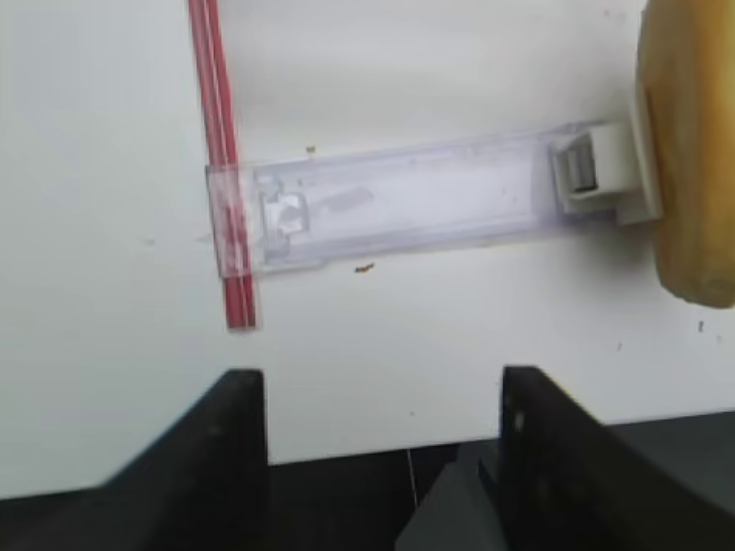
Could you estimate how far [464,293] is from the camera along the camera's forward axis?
0.267 metres

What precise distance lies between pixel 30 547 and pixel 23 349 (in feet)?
0.710

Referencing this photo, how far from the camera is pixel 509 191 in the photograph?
265 millimetres

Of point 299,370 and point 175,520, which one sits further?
point 299,370

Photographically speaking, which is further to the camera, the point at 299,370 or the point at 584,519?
the point at 299,370

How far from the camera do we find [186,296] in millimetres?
268

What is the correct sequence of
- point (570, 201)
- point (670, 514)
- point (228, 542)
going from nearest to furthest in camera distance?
point (670, 514), point (228, 542), point (570, 201)

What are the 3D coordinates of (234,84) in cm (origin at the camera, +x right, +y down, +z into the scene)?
(-4.7, -6.7, 26.6)

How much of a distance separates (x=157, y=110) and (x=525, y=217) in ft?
0.442

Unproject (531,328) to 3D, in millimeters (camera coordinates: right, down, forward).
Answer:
(58, 19, 267)

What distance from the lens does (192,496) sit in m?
0.081

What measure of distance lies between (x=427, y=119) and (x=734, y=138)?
0.117 meters

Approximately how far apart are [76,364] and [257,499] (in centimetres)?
17.8

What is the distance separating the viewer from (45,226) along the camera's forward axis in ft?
0.878

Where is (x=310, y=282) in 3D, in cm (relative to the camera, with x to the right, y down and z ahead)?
(-2.0, 0.2, 26.7)

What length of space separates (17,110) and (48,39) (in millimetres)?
27

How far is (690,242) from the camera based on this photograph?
0.608 ft

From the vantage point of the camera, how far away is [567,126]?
0.265 meters

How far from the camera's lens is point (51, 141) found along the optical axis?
0.267 meters

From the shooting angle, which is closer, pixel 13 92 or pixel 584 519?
pixel 584 519

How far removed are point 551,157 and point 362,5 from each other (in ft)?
0.280

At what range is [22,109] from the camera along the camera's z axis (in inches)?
10.49

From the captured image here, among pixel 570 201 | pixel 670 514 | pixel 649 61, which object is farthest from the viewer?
pixel 570 201
